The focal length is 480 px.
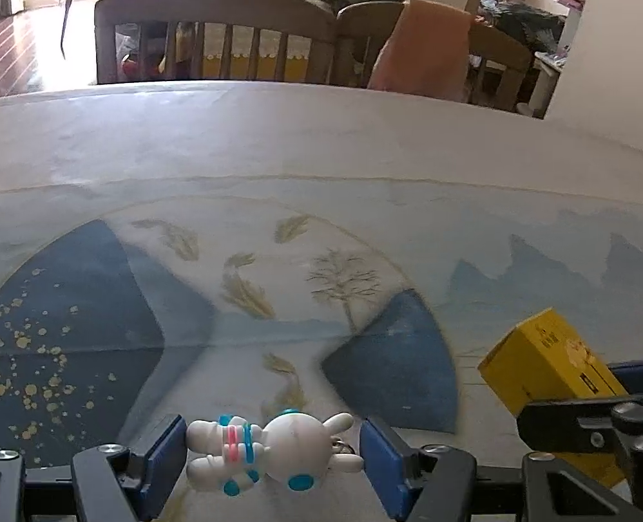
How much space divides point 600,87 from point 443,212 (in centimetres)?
88.9

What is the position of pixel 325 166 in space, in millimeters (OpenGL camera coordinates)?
(3, 69, -350)

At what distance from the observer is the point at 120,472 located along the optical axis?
0.290 feet

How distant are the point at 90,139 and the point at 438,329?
28.4cm

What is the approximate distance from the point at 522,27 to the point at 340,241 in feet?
11.16

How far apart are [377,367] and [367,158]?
19.9 centimetres

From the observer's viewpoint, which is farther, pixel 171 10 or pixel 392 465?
pixel 171 10

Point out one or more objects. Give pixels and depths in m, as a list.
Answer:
- rabbit astronaut keychain (269, 454): 0.133 m

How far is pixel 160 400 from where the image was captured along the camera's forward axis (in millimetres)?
186

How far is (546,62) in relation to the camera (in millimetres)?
2688

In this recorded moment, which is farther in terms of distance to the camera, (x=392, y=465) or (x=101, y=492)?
(x=392, y=465)

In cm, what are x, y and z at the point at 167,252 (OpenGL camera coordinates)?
(-8.3, 0.5, -25.4)

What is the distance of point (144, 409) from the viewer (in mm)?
181

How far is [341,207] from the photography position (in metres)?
0.31

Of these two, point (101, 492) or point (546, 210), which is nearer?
point (101, 492)

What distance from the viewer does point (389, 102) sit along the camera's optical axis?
0.47 m

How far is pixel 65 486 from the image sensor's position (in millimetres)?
78

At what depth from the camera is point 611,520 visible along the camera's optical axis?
60mm
